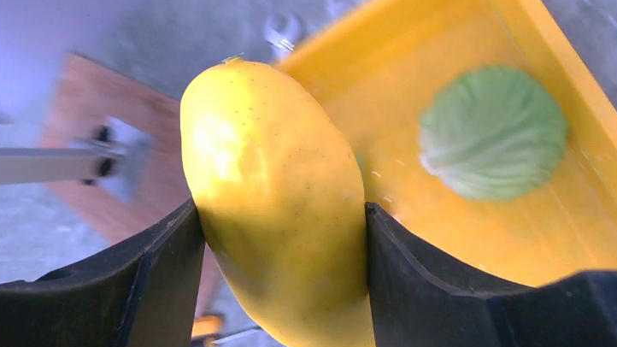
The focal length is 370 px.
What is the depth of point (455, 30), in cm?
34.6
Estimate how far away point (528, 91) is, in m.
0.25
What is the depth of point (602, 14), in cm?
29.6
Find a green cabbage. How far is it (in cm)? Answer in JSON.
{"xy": [492, 120], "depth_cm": 24.8}
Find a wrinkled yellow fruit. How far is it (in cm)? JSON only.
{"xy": [273, 173], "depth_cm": 11.1}
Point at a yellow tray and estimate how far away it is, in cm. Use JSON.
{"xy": [461, 18], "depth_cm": 34.3}
